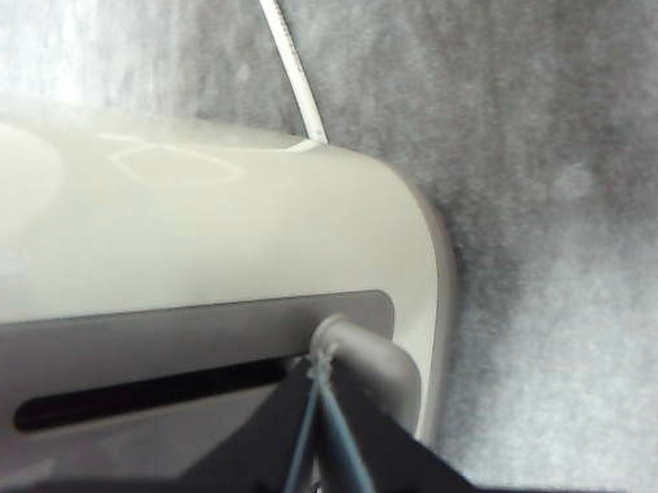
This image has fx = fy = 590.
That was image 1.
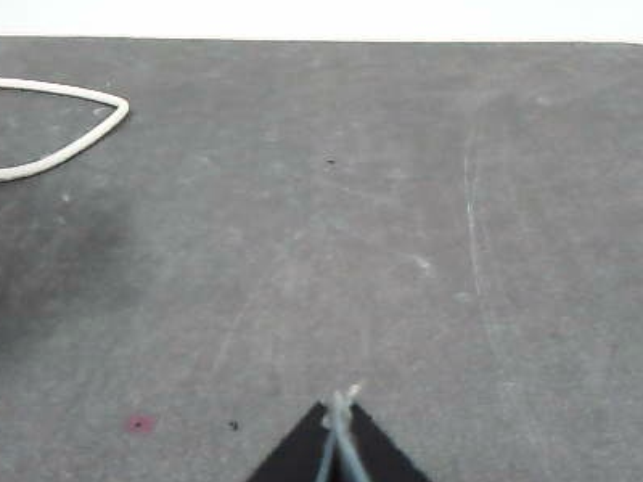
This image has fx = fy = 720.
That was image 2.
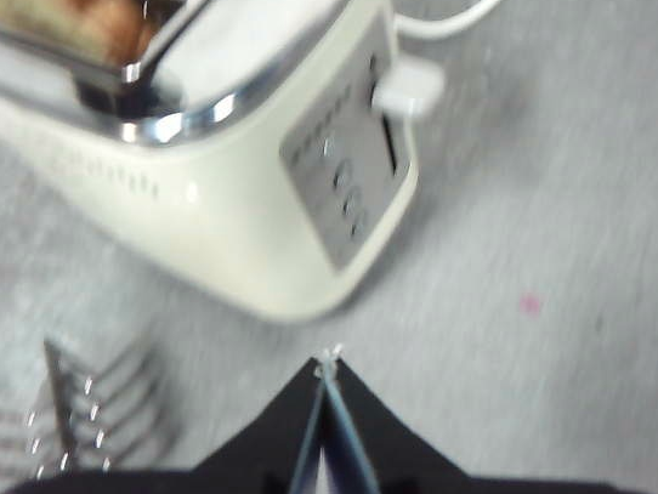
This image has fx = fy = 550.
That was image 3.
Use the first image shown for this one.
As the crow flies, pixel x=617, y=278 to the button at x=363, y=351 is 7.9 cm.
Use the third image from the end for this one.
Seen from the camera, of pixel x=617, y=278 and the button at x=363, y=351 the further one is pixel x=617, y=278.
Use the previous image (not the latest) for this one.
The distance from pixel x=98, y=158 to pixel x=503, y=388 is 32.0 cm.
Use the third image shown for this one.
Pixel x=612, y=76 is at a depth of 38.8 cm.
